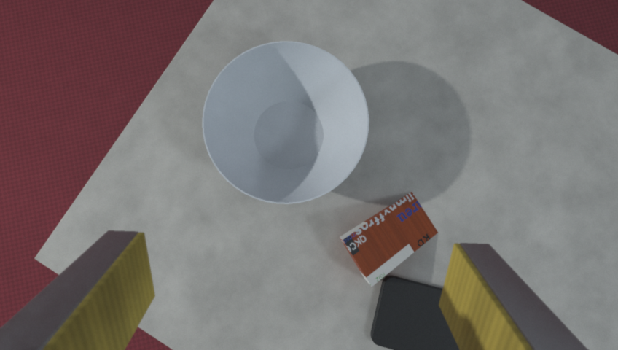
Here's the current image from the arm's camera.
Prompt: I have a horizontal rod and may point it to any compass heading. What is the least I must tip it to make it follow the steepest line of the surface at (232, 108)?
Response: About 55°.

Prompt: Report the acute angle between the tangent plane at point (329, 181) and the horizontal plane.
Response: About 63°.

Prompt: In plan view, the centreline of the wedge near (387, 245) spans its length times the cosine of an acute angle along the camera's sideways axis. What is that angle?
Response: About 32°.

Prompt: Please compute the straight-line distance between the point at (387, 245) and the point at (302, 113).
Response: About 174mm.

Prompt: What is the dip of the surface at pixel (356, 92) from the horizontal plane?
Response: About 71°.

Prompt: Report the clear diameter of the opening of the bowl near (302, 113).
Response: About 159mm.

